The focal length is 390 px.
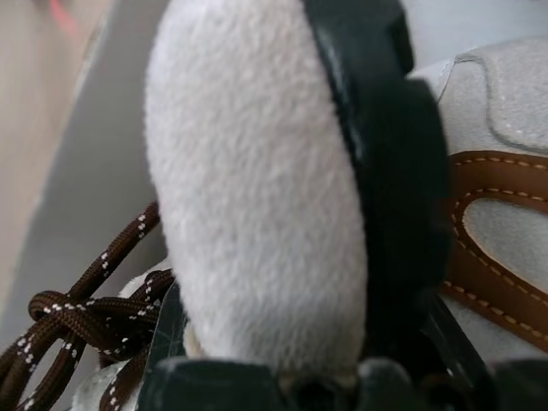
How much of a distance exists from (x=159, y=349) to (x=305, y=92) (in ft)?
0.178

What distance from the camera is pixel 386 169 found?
0.208 ft

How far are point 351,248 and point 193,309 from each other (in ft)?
0.089

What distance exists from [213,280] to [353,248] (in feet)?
0.073

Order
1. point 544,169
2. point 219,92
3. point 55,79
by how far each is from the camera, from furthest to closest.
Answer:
1. point 55,79
2. point 544,169
3. point 219,92

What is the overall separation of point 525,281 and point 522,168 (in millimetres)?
25

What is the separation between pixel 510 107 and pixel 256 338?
82 mm

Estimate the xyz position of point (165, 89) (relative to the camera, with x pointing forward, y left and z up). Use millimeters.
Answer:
(61, 17, 18)

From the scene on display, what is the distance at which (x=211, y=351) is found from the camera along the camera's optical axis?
62 millimetres

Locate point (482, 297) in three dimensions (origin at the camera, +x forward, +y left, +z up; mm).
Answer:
(89, -48, -21)

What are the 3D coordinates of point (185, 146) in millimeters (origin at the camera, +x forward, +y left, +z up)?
(60, 14, 9)

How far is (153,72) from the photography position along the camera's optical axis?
0.210 ft

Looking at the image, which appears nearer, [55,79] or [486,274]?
[486,274]

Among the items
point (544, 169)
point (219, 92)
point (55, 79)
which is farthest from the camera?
point (55, 79)

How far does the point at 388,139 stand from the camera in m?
0.063

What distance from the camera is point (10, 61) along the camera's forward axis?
0.201m

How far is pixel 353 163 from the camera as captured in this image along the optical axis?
0.200 feet

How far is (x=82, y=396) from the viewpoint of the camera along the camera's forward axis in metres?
0.095

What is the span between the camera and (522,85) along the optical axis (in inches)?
3.83

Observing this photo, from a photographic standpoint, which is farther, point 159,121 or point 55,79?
point 55,79

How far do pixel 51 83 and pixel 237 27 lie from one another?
171mm

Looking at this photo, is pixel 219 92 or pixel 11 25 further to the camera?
pixel 11 25

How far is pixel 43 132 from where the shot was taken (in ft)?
0.627
